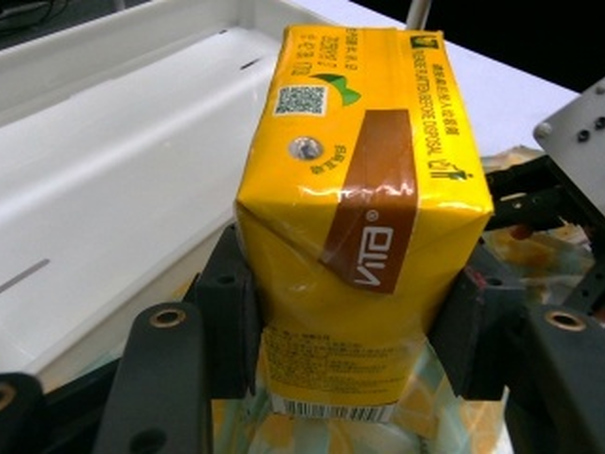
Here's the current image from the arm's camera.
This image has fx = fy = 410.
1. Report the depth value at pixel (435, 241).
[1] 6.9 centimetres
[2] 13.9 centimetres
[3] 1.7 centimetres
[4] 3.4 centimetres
[1] 6.9 centimetres
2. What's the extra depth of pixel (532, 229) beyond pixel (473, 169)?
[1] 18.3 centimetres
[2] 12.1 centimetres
[1] 18.3 centimetres
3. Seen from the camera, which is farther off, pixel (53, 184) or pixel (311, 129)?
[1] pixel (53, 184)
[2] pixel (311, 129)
[1] pixel (53, 184)
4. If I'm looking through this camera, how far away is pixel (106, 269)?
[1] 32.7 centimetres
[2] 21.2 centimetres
[2] 21.2 centimetres
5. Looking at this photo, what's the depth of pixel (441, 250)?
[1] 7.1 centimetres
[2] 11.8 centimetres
[1] 7.1 centimetres
